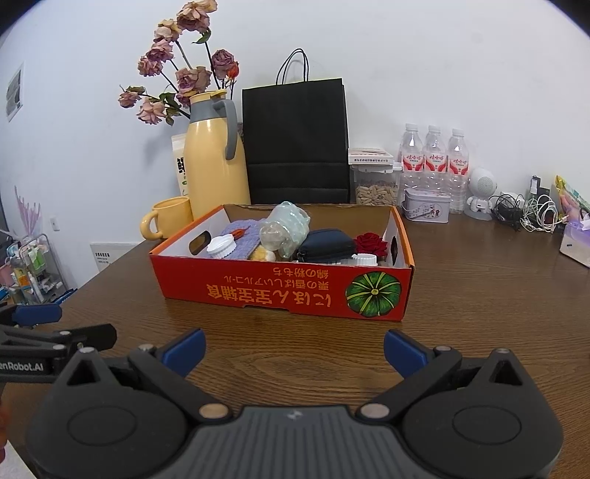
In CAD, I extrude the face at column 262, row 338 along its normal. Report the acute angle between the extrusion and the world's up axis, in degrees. 0
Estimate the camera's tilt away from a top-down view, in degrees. 68
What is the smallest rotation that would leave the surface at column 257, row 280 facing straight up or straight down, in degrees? 87
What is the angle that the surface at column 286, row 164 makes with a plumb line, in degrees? 5
